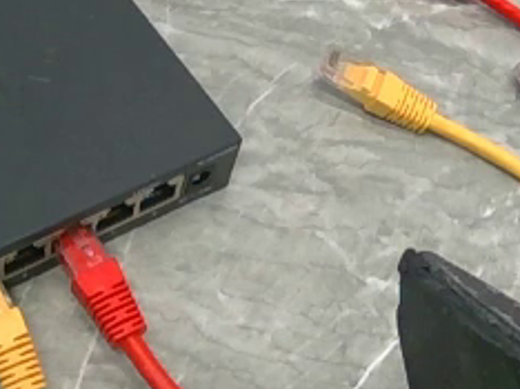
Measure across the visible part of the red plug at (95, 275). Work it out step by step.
Physical span ≈ 3.3 cm
Edge pixels: (74, 228), (123, 338)
Span in pixels = √((123 - 74)² + (338 - 228)²) = 120 px
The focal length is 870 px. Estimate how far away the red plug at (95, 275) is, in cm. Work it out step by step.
Distance = focal length · physical span / span in pixels = 870 · 3.3 / 120 = 23.9 cm
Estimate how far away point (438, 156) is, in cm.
29.9
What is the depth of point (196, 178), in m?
0.262
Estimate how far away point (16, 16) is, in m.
0.276
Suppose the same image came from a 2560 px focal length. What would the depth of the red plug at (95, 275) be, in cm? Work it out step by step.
Distance = focal length · physical span / span in pixels = 2560 · 3.3 / 120 = 70.4 cm
